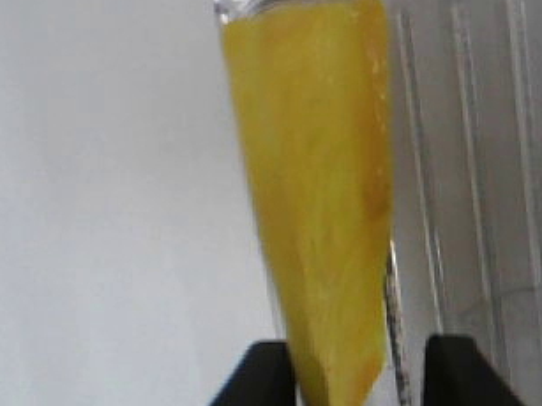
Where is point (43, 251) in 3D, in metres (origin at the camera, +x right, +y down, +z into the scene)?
(-0.049, 0.010, 0.196)

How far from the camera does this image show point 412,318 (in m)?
0.192

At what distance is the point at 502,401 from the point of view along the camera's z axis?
9.6cm

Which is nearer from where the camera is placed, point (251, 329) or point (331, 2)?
point (331, 2)

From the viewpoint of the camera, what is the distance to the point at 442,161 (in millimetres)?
181

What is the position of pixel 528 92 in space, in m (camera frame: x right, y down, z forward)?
(0.053, -0.023, 0.175)

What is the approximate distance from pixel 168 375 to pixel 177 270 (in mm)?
25

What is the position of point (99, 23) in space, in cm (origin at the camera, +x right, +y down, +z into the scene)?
(-3.4, -3.6, 18.0)

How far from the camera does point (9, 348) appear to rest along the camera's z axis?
204mm

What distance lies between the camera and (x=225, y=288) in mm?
194

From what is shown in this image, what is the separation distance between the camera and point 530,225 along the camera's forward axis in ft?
0.600

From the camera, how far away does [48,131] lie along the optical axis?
0.616 ft

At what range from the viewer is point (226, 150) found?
7.28 inches

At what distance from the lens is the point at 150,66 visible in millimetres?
181

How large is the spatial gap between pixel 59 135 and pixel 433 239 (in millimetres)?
82

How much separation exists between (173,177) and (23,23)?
43mm

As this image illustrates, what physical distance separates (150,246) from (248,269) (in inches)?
0.85

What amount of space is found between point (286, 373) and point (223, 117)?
8.6cm

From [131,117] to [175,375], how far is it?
0.059 m
